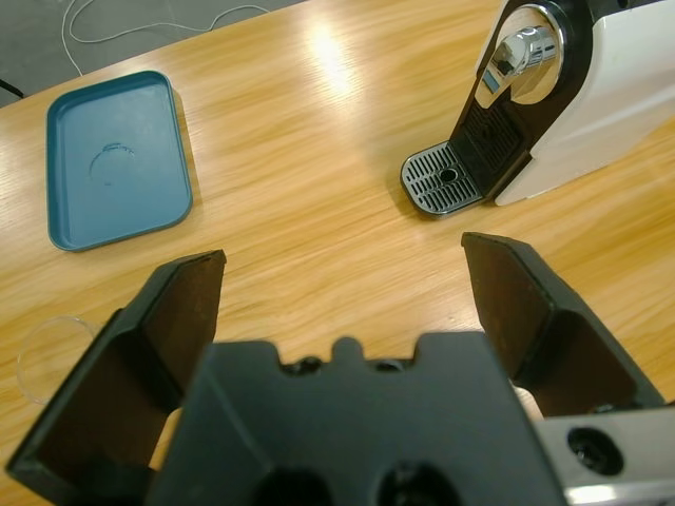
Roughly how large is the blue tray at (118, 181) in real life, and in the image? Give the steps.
Actual size ≈ 16.9 cm
Opposite edges: (47, 173), (182, 147)
Apparent size = sqrt((182 - 47)^2 + (173 - 147)^2) = 137 px
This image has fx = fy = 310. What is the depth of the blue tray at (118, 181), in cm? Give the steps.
Distance = focal length * actual size / apparent size = 310 * 16.9 / 137 = 38.2 cm
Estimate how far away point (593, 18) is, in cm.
18.0
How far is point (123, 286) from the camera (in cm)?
35.6
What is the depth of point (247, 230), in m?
0.374
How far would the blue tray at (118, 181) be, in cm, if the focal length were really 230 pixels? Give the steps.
Distance = focal length * actual size / apparent size = 230 * 16.9 / 137 = 28.4 cm
